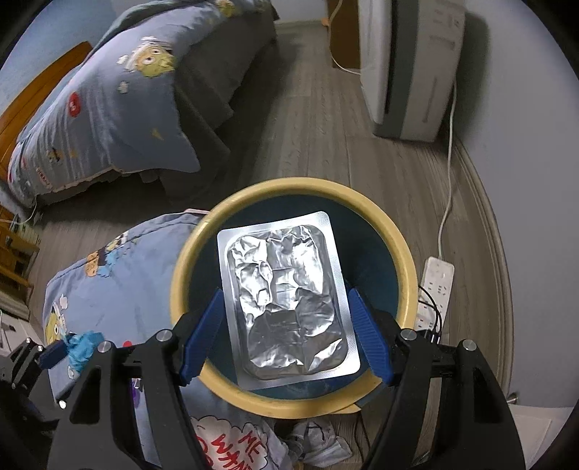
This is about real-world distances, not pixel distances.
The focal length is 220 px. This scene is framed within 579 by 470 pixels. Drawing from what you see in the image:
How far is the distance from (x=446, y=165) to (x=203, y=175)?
0.758 metres

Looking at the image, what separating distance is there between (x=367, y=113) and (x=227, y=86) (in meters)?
0.538

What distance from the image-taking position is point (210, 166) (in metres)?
0.588

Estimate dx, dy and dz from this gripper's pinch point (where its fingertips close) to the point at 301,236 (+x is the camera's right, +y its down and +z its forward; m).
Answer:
(0.007, -0.037, 0.001)

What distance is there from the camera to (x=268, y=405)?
0.515 feet

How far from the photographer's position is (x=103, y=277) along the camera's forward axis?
11.24 inches

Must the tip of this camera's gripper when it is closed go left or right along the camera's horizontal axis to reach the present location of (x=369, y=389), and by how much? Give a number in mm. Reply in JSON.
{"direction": "right", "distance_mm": 70}

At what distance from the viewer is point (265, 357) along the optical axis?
10.6 cm

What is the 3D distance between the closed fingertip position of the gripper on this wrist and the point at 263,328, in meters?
0.026

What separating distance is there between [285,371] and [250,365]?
1.9cm

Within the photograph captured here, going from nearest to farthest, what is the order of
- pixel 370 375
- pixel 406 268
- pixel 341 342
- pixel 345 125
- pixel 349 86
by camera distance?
pixel 341 342, pixel 370 375, pixel 406 268, pixel 345 125, pixel 349 86

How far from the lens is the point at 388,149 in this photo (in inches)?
24.00

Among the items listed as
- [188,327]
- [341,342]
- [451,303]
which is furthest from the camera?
[451,303]

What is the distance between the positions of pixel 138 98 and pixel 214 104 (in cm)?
31.2

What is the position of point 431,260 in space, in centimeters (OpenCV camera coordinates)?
(32.2, 5.3, 42.0)

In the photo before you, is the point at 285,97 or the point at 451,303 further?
the point at 285,97

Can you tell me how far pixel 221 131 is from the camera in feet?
2.531

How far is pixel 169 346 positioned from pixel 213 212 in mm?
212

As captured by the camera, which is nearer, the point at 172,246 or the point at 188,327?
the point at 188,327

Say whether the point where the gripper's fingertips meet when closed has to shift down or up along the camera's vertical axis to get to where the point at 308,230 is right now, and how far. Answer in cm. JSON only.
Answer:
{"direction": "up", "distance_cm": 4.0}

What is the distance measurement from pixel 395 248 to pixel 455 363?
164 mm

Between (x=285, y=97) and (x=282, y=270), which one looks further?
(x=285, y=97)

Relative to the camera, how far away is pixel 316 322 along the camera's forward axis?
108mm

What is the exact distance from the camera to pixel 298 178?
25.8 centimetres

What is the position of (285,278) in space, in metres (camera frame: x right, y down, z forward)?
(-0.001, 0.022, 0.119)

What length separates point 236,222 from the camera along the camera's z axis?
0.893 feet

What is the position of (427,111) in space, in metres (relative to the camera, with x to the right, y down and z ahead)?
(0.429, -0.384, 0.499)
